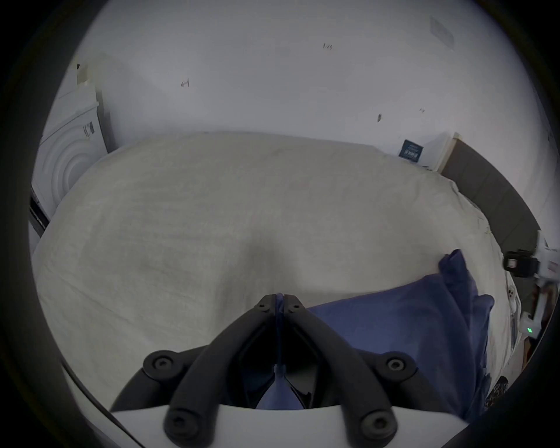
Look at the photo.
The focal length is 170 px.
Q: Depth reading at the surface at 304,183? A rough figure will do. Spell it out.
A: three hundred eighty-seven millimetres
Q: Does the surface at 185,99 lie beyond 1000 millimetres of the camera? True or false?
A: false
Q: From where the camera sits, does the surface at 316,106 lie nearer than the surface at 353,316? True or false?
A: false
